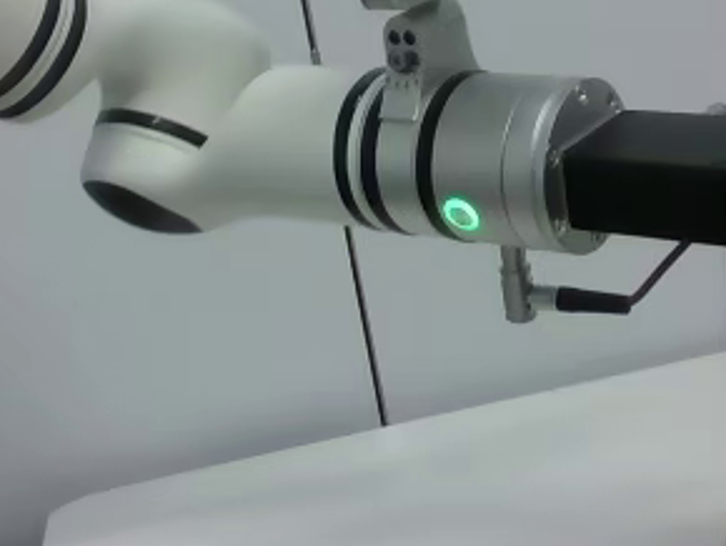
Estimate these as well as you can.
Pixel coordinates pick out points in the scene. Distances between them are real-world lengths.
Straight-line distance, the spot at x=251, y=291 to the spot at x=574, y=261? Answer: 192 millimeters
Work out how far the spot at x=63, y=286 is from the camera's viewpoint. Answer: 842 millimeters
Report the point-to-point distance between the spot at x=63, y=286 and the spot at x=531, y=66. Answer: 294 millimeters
